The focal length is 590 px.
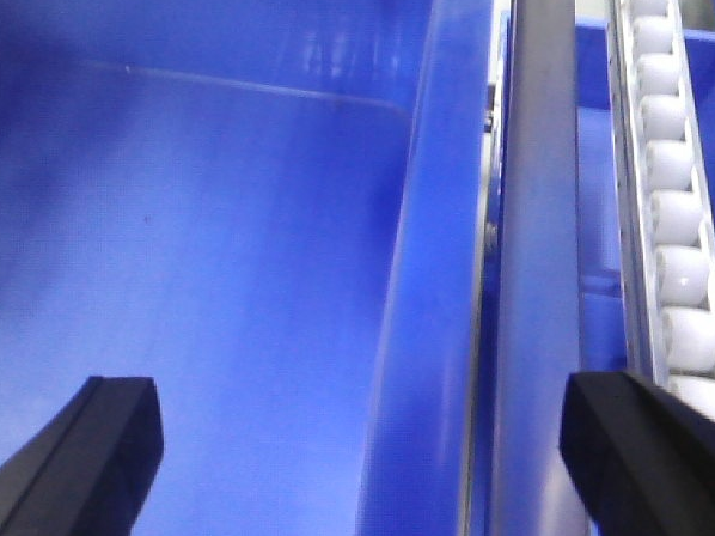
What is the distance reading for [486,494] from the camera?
173mm

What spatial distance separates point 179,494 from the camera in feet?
0.82

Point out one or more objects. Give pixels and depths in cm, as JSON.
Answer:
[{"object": "roller track", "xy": [672, 224], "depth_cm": 32.3}]

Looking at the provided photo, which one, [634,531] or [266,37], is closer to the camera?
[634,531]

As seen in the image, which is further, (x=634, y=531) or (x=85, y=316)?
(x=85, y=316)

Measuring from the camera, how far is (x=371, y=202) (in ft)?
1.03

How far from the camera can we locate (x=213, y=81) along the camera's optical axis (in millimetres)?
344

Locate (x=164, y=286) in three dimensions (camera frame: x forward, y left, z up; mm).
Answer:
(293, 96, -9)

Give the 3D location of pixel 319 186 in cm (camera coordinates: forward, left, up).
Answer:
(31.7, 2.0, 4.4)

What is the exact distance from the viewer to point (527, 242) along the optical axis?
0.25m

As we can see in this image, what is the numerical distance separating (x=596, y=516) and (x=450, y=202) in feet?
0.33

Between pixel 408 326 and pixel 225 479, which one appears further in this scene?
pixel 225 479

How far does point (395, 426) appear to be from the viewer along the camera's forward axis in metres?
0.15

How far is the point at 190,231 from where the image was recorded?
1.007 ft

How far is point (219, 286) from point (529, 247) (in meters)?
0.15

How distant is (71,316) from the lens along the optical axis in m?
0.29

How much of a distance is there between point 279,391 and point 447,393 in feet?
0.43

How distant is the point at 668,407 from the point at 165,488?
0.707 feet
